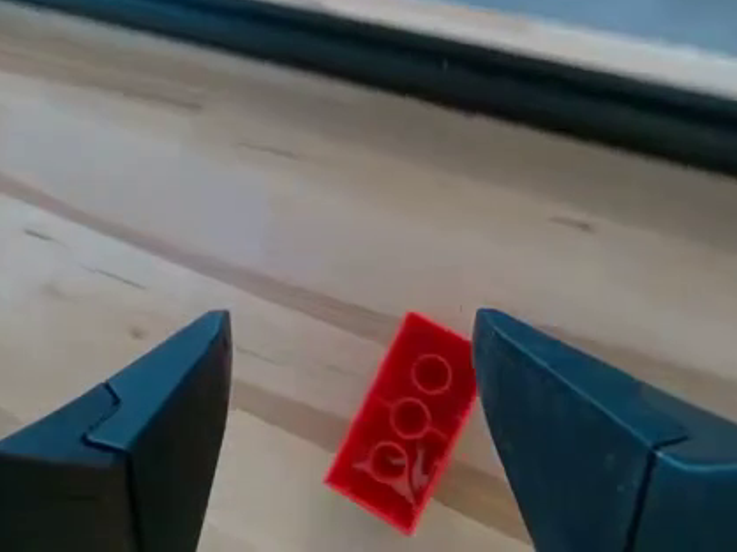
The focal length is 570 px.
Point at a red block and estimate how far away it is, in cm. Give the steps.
Position in the image: (392, 457)
Endpoints: (367, 508), (454, 334)
Size in pixels = √((454 − 367)² + (508 − 334)²) = 195 px
Actual size ≈ 6.4 cm
Distance = focal length × actual size ÷ size in pixels = 570 × 6.4 ÷ 195 = 18.7 cm
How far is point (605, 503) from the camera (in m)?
0.067
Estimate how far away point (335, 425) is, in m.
0.219
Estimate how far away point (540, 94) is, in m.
0.213
